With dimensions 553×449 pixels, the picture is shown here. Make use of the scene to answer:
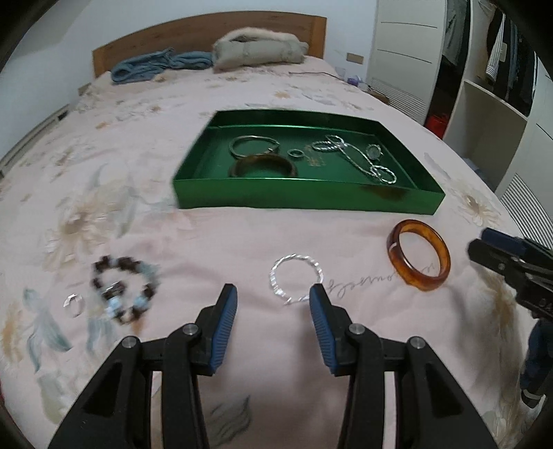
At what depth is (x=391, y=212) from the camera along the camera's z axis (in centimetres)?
20.5

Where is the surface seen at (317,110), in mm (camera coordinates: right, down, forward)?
(99, -280, 422)

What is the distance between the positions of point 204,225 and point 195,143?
0.119 meters

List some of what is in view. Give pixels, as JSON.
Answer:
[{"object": "beaded bracelet", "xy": [123, 288]}, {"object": "dark bangle", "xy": [263, 165]}, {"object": "plain silver bangle", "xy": [250, 145]}, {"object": "small silver ring", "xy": [73, 304]}]

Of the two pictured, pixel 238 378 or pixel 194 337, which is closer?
pixel 194 337

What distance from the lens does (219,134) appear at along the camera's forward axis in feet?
1.021

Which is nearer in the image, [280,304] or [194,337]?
[194,337]

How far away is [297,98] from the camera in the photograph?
1.590 feet

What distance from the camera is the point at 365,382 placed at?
48mm

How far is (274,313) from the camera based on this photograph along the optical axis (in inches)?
5.31

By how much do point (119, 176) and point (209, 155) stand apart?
0.134 meters

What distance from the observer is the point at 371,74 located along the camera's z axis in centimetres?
134.8

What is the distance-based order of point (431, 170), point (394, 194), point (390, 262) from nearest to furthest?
point (390, 262)
point (394, 194)
point (431, 170)

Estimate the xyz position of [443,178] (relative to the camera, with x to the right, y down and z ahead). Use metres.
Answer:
(0.282, -0.090, 0.262)

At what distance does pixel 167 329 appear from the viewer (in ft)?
0.396

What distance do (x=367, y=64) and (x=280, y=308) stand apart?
2.118 meters

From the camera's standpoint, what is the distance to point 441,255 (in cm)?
16.7

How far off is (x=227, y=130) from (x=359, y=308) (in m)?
0.328
